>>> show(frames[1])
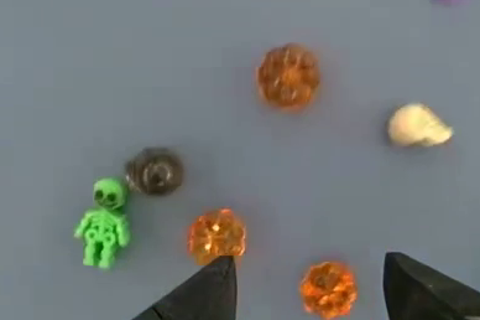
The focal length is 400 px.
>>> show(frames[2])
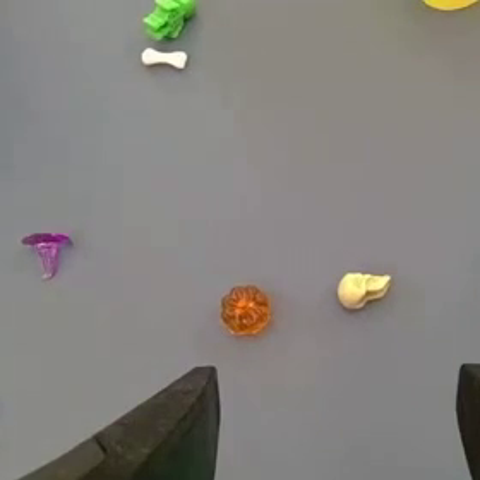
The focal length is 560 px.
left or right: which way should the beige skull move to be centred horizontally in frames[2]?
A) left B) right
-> A) left
